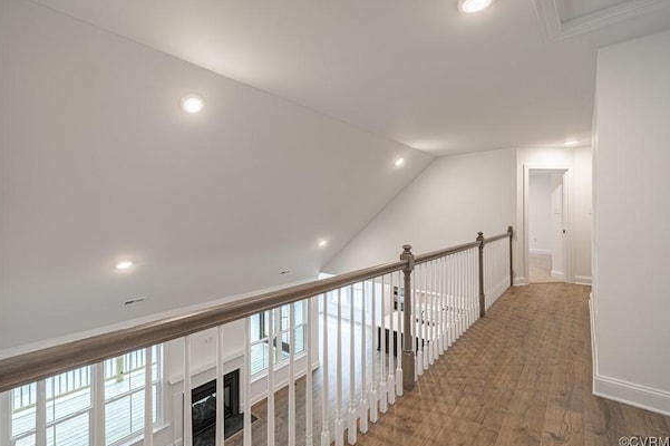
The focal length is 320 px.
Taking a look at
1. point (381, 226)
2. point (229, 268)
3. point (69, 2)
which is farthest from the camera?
point (381, 226)

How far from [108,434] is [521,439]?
193 inches

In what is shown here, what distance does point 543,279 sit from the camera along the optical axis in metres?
5.90

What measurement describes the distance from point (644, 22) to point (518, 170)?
3.64m

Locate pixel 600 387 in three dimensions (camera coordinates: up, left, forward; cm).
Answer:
(-110, -178, 220)

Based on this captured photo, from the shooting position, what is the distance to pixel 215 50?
2.13 meters

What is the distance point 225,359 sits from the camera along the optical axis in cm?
591

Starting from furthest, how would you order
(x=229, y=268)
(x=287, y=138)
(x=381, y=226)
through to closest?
(x=381, y=226)
(x=229, y=268)
(x=287, y=138)

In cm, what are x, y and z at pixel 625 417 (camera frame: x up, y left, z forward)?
(-118, -176, 199)

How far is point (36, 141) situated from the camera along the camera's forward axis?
2.21m

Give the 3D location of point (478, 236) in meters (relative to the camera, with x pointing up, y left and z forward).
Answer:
(-0.16, -1.66, 3.74)

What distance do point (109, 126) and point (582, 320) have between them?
4957 mm

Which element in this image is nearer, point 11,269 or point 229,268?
point 11,269

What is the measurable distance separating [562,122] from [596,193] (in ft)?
6.82

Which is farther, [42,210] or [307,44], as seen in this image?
[42,210]

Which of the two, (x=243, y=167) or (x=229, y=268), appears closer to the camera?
(x=243, y=167)

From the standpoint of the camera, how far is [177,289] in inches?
190

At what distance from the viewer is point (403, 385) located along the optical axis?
2.29m

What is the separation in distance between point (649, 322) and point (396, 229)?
4927mm

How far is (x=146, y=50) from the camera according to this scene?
211 centimetres

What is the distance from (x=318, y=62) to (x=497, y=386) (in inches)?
105

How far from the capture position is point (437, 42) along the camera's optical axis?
209cm

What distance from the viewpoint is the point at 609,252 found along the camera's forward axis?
214 centimetres
